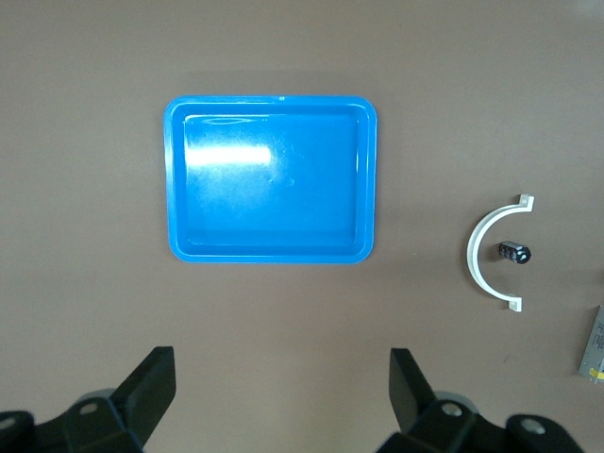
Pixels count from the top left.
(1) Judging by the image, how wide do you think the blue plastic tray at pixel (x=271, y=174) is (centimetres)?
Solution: 33.1 cm
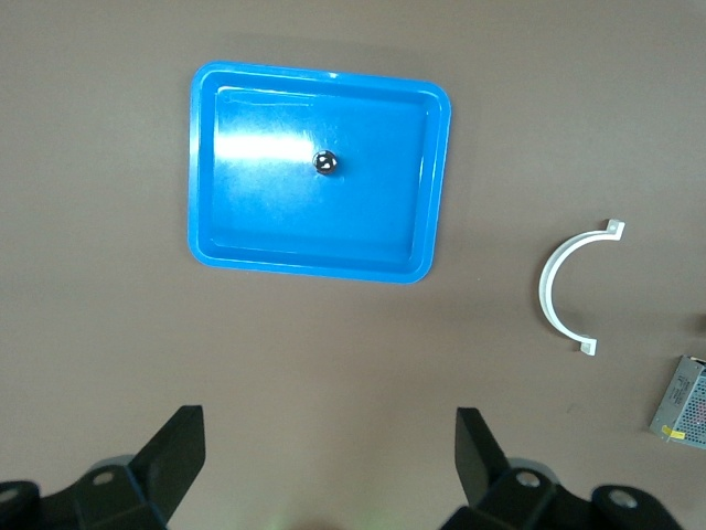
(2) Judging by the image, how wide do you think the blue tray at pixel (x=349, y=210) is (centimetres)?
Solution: 33.3 cm
